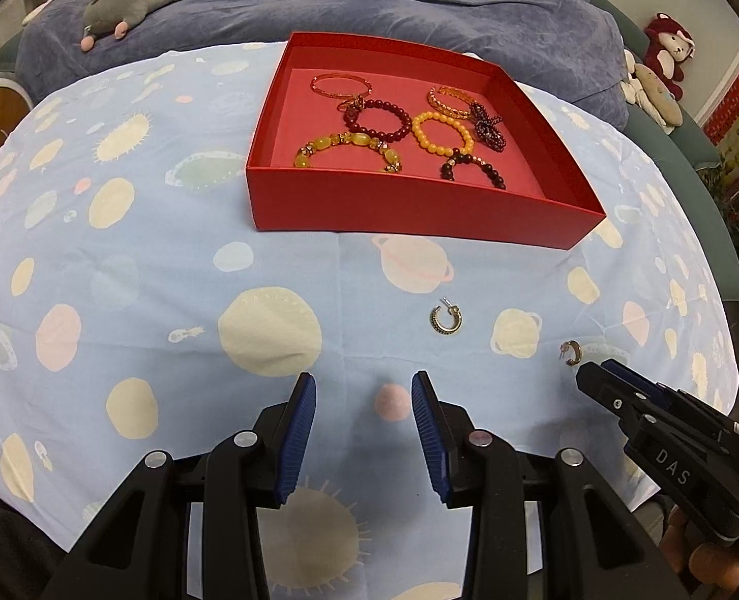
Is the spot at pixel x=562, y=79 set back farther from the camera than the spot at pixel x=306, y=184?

yep

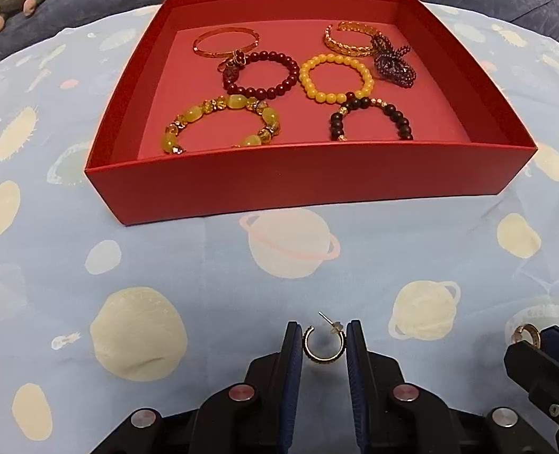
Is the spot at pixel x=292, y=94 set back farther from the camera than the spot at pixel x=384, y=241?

yep

